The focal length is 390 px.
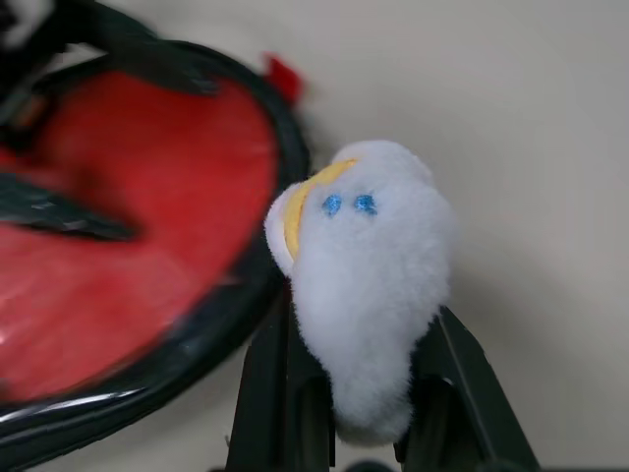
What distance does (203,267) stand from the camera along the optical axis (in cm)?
13.6

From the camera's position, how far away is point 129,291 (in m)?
0.134

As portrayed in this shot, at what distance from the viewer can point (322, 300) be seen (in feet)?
0.199

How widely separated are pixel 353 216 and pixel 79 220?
111 millimetres

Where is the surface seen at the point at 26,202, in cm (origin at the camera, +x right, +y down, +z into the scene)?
(-9.4, -1.1, 12.8)

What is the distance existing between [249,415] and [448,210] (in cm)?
4.8

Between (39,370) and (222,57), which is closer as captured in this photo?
(39,370)

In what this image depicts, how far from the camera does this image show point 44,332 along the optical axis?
0.129 meters

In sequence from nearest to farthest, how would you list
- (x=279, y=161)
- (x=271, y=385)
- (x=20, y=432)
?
1. (x=271, y=385)
2. (x=20, y=432)
3. (x=279, y=161)

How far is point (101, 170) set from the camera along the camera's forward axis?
156 mm

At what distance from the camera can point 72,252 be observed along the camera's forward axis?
0.462 ft

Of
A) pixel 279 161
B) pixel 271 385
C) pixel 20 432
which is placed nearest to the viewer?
pixel 271 385

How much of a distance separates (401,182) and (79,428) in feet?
0.391

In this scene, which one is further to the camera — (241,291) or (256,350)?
(241,291)

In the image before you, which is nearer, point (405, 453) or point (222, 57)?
point (405, 453)

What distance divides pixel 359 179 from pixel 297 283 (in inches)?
0.89

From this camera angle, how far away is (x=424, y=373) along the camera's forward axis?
0.198 feet

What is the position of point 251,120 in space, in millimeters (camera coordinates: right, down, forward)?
(-25, -49, 164)

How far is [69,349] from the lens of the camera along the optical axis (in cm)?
12.6

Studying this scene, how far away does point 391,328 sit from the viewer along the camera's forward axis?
2.36 inches

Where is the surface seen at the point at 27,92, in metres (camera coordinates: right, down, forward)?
(-0.109, -0.055, 0.148)

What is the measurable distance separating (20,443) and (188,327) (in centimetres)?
5.8
